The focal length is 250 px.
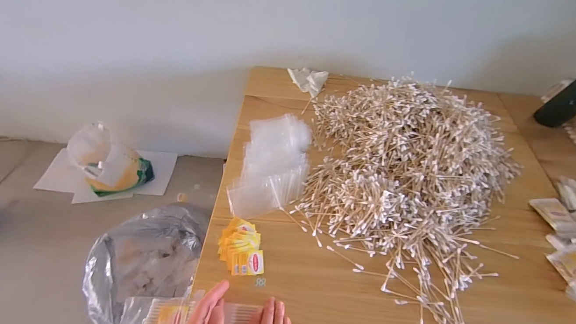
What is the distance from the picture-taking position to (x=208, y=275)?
17.81 inches

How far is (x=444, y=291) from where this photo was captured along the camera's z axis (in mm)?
467

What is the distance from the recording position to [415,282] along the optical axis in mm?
470

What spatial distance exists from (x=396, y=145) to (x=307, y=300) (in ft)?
1.279

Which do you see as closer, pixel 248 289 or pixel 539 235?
pixel 248 289

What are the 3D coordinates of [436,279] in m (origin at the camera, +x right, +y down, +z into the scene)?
(0.289, 0.229, 0.483)

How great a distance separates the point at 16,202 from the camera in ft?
5.895

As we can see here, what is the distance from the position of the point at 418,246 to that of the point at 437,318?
0.122 meters

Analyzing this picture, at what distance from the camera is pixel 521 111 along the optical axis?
762 mm

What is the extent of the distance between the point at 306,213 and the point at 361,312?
0.205 meters

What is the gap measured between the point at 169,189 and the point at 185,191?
0.109 meters

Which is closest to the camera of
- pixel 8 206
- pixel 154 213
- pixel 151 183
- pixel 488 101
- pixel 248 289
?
pixel 248 289

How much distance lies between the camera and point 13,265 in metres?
1.712

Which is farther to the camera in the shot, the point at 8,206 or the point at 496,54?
the point at 8,206

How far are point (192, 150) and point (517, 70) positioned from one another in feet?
5.247

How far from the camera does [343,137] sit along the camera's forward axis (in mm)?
656

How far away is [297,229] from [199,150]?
1281 millimetres

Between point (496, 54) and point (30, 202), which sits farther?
point (30, 202)

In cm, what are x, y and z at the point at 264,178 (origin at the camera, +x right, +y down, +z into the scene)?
(-5.2, 3.7, 55.9)

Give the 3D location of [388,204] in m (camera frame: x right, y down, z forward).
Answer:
(0.205, 0.087, 0.510)

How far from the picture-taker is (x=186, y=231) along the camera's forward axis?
0.955 meters

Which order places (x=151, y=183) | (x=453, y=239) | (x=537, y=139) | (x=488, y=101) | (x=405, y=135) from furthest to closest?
(x=151, y=183), (x=488, y=101), (x=537, y=139), (x=405, y=135), (x=453, y=239)

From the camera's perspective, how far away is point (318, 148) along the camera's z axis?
0.646m
